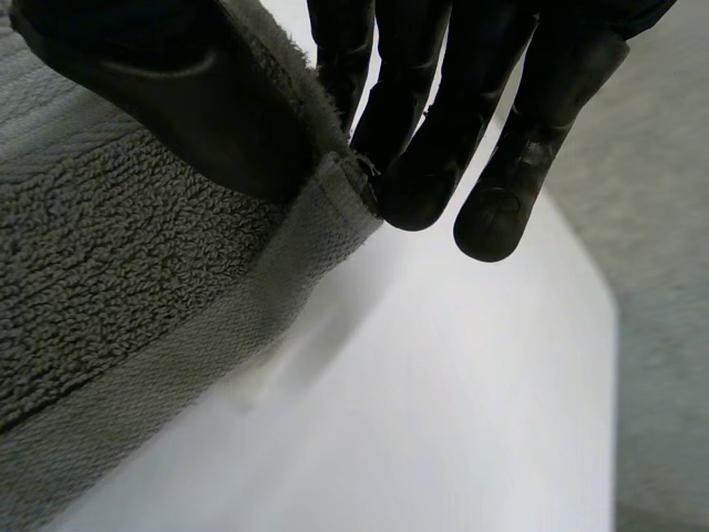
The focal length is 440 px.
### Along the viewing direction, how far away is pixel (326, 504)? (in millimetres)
That's 158 mm.

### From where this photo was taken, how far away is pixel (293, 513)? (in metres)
It's roughly 0.148 m from the lens.

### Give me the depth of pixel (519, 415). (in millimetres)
Roughly 275 mm.

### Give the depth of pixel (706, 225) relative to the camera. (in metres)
0.492 m from the camera.

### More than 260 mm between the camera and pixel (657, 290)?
yep

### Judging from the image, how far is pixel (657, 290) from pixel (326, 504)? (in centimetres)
I get 55.6 cm.

